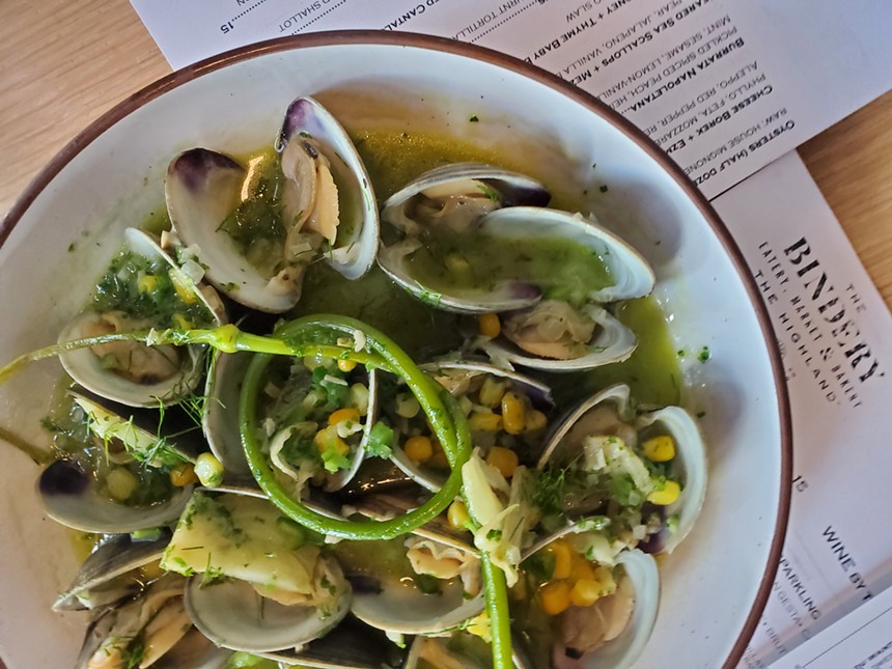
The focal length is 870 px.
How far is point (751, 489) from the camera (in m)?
0.264
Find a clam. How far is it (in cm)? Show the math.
Pixel: (277, 210)
Edges: (182, 239), (370, 183)
Apparent span = sqrt((370 - 182)^2 + (239 - 183)^2) = 196 px
Real span: about 6.0 cm
Depth = focal length * real span / apparent span = 870 * 6.0 / 196 = 26.6 cm
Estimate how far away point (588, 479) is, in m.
0.269
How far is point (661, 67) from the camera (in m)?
0.275
